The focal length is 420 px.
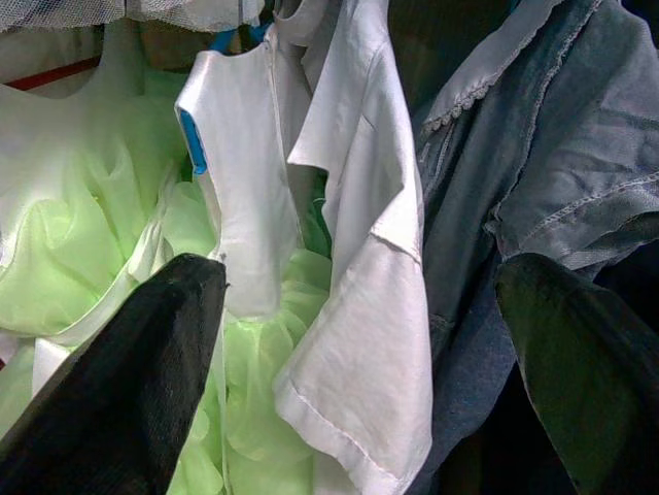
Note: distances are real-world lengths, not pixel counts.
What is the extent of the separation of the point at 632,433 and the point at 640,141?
183mm

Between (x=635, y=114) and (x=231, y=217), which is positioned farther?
(x=231, y=217)

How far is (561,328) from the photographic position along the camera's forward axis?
2.98 inches

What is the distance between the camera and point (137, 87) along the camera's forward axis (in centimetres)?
35.9

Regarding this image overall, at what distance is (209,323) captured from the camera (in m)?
0.093

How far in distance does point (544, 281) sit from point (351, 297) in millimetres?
159

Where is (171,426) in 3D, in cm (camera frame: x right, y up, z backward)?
(-2.8, -3.2, -7.3)

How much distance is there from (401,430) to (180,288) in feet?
0.659

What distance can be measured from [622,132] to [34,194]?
0.348 metres

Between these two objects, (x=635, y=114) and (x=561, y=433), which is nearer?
(x=561, y=433)

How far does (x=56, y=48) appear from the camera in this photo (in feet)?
1.001

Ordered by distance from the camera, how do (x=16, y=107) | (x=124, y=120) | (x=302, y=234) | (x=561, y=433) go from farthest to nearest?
(x=302, y=234)
(x=124, y=120)
(x=16, y=107)
(x=561, y=433)

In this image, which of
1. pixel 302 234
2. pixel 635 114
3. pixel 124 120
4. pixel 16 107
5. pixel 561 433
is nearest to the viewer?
pixel 561 433

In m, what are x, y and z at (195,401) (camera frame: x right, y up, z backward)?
(-0.028, -0.033, -0.086)

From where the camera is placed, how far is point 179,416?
0.252 ft

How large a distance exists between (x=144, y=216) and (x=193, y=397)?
30.9 centimetres

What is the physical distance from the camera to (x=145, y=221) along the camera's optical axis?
14.20 inches

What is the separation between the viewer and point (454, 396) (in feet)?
0.999

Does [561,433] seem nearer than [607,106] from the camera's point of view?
Yes

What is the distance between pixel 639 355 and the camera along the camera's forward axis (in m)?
0.062

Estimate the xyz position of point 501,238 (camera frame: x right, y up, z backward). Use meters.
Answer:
(0.111, 0.003, -0.268)

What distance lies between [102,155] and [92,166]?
0.013 m

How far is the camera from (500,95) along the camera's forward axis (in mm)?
282
